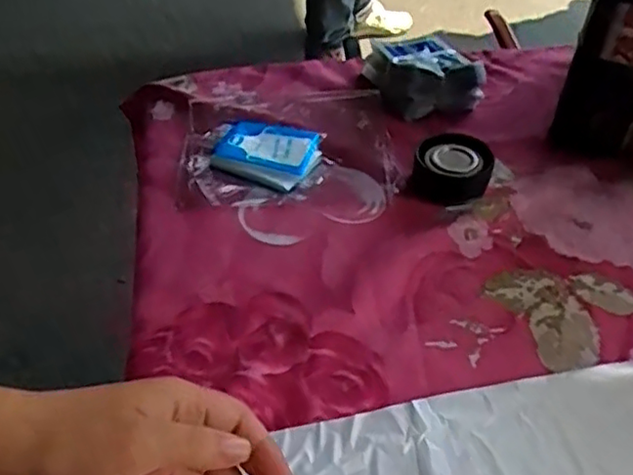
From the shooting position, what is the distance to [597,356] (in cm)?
45.5

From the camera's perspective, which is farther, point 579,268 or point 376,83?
point 376,83

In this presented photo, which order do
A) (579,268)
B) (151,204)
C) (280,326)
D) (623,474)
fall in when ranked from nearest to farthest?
(623,474), (280,326), (579,268), (151,204)

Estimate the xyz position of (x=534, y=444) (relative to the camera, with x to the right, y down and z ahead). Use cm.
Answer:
(13.2, 12.6, 39.7)

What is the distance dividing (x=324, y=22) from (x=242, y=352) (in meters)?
1.317

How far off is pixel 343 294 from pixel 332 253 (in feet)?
0.152

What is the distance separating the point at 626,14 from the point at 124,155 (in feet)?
4.147

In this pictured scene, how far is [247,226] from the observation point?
53.9 cm

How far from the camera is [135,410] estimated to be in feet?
0.916

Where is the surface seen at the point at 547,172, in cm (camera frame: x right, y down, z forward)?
(20.8, -5.9, 59.0)

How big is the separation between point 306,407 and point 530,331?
0.174 m

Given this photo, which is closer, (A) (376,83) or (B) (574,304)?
(B) (574,304)

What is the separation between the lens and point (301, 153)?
0.592m

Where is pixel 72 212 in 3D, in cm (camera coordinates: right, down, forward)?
(-63.0, -6.4, 162.7)

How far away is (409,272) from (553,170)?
191mm

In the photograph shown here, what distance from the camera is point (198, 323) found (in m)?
0.474

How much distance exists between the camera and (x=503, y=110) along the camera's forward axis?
2.200 ft

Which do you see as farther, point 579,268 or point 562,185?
point 562,185

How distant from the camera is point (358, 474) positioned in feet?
1.255

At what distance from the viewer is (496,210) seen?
0.547 m

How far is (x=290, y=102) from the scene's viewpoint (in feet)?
2.132

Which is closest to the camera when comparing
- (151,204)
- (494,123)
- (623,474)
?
(623,474)

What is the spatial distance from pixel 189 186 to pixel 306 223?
0.118 metres
